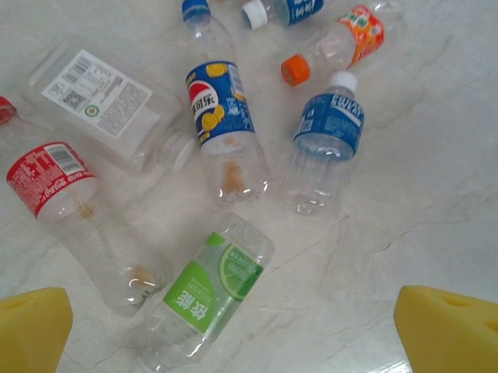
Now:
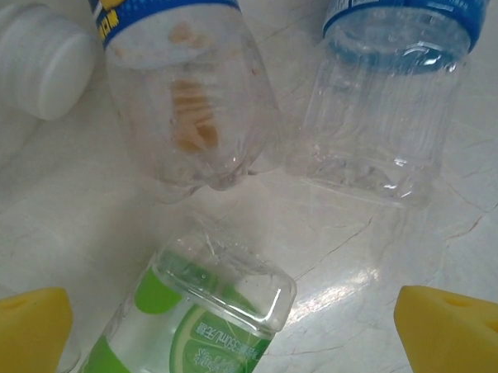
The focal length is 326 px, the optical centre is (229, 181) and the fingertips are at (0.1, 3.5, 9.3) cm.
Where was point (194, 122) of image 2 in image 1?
[234, 176]
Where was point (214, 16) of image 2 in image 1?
[244, 135]
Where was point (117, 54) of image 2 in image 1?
[205, 148]
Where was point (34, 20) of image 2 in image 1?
[177, 134]
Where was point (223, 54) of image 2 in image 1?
[247, 149]
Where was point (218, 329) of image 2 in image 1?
[239, 255]
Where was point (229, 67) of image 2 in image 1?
[250, 155]
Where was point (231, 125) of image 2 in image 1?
[249, 178]
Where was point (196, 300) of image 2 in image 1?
[231, 242]
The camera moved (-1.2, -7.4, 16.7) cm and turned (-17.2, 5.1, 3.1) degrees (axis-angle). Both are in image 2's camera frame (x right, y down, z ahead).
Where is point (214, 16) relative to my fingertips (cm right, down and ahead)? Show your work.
Match in image 1: (244, 135)
Lens distortion: small, but the shift is too small to rely on once the turn is undone
Depth by eye ≈ 11.3 cm
Right of the camera = (x - centre x) * depth / focal length = (214 - 229) * 11.3 / 326 = -0.5 cm
Down from the camera = (y - centre y) * depth / focal length = (16 - 181) * 11.3 / 326 = -5.7 cm
Offset = (right, down, depth) - fingertips = (-0.5, -5.7, 11.3) - (0.1, 3.5, 9.3) = (-0.6, -9.2, 2.0) cm
Would the fingertips close on that exact spot? no
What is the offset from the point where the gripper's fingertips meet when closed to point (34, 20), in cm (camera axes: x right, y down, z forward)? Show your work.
Match in image 1: (177, 134)
Lens distortion: small
With the camera's turn undone = (177, 134) rotated by (17.2, -5.1, -3.1) degrees = (134, 28)
Disparity in x = 134 - 34 = 100 px
Pixels from centre = 134 - 229 = -95 px
Depth = (focal length * move right - pixels from centre * move ahead) / disparity = (326 * (-1.2) - (-95) * 16.7) / 100 = (-391.2 - (-1586.5)) / 100 = 1195.3 / 100 = 12.0 cm
Right of the camera ≈ -7.3 cm
Down from the camera ≈ -6.1 cm
Offset = (right, down, depth) - fingertips = (-7.3, -6.1, 12.0) - (0.1, 3.5, 9.3) = (-7.4, -9.6, 2.7) cm
Would the fingertips close on that exact spot? no
